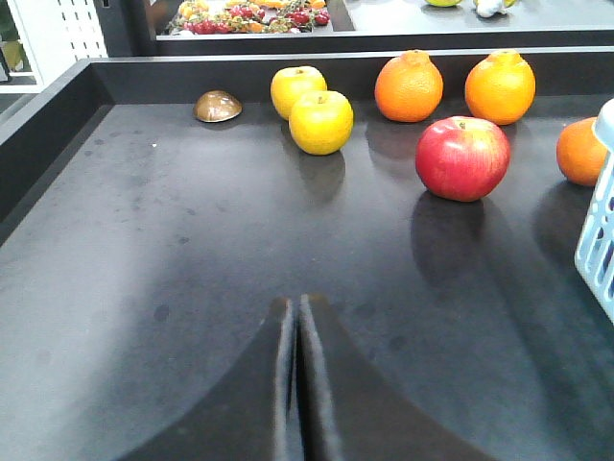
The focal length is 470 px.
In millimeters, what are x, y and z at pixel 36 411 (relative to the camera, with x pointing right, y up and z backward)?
(-182, -138, -328)

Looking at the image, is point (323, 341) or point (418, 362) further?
point (418, 362)

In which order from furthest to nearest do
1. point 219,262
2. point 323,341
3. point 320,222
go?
point 320,222, point 219,262, point 323,341

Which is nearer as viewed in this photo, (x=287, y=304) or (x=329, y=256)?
(x=287, y=304)

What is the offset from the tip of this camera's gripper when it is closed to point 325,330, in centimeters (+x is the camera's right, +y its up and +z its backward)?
(0.5, 0.6, 2.5)

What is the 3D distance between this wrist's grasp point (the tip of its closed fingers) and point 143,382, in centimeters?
27.0

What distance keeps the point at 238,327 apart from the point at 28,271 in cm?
21.7

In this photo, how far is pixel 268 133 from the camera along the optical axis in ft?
2.261

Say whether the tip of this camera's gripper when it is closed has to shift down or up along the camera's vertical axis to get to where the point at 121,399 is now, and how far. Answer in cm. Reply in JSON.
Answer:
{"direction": "down", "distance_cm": 10.3}

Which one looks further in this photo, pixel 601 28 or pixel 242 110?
pixel 601 28

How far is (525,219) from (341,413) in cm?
48.9

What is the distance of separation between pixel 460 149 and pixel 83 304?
0.386 m

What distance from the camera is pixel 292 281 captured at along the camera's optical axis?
43.1cm

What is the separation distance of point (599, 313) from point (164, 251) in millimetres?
389

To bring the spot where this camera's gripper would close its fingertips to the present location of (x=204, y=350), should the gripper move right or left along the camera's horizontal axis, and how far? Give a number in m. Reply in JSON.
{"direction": "left", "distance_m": 0.074}

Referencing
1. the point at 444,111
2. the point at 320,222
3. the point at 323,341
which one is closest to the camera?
the point at 323,341

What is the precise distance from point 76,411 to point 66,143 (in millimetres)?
427

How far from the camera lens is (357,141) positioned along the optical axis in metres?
0.661

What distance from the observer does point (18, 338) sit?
0.381m

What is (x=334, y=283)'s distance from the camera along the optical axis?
0.429 meters

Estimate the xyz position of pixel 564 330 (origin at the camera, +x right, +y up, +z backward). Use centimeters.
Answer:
(20.9, -9.4, -37.6)

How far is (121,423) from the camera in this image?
1.052 feet

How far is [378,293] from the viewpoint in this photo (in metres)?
0.416

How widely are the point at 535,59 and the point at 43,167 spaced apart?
2.365 feet

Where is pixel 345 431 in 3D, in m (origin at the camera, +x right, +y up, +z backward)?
(0.006, -0.029, -0.063)

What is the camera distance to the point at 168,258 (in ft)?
1.506

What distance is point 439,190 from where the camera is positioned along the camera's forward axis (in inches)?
20.13
